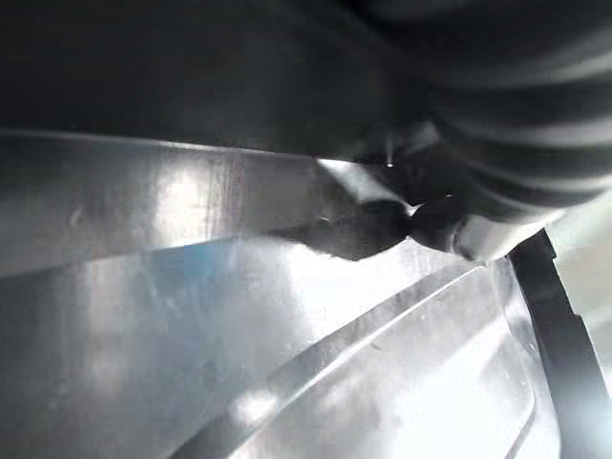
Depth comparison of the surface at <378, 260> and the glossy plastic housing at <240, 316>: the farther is the surface at <378, 260>.
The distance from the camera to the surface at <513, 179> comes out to 7.1 cm.
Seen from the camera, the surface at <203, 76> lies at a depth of 6.0 cm.
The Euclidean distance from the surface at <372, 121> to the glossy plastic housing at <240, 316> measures 7.0 cm.
